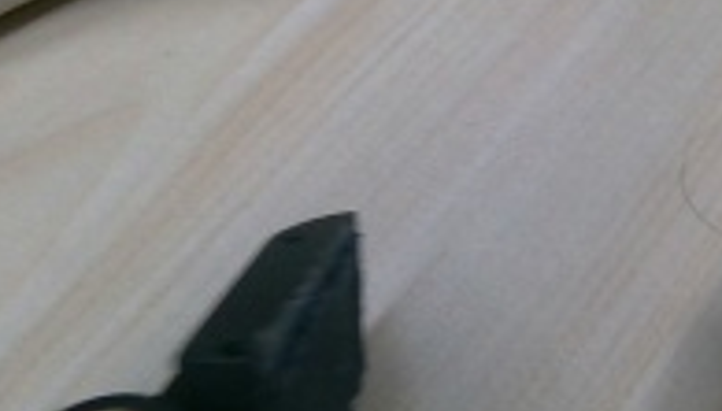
[request] Distance of point x=298, y=75 from the lens?
[reply] About 13.8 centimeters.
[request] Distance of point x=631, y=346 from the lens?
[reply] About 10.6 centimeters.
[request] Distance of point x=390, y=31 from the lens?
[reply] About 14.0 centimeters.
